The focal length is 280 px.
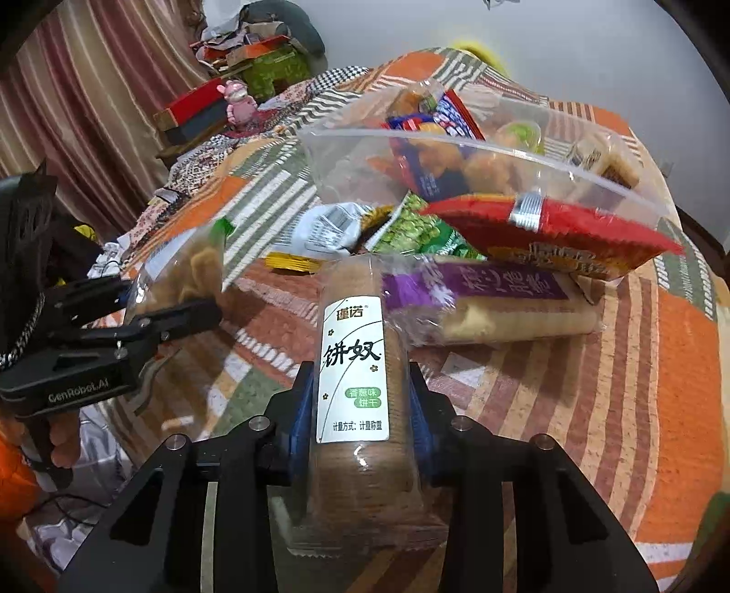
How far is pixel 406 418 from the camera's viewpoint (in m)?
0.080

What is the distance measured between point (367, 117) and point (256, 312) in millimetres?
191

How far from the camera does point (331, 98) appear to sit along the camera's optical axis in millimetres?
497

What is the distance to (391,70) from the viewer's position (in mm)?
515

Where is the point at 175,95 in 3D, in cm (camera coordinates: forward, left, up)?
(106.3, 107.9, 123.8)

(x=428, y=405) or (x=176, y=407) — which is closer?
(x=428, y=405)

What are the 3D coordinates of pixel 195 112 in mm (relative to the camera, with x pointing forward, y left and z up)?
(749, 606, 716)

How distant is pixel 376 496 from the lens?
63 mm

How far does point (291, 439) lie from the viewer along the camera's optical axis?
2.86 inches

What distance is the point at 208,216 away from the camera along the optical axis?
0.298 meters

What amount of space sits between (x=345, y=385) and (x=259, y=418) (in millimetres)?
29

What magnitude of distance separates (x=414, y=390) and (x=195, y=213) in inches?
13.94

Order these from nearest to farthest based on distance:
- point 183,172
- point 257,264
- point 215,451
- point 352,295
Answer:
point 215,451 < point 352,295 < point 257,264 < point 183,172

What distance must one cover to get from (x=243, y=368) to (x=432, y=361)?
10.6 cm

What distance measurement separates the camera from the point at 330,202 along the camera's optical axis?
0.679ft

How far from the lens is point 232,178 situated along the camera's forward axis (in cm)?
34.0

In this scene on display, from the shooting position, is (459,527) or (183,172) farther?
(183,172)
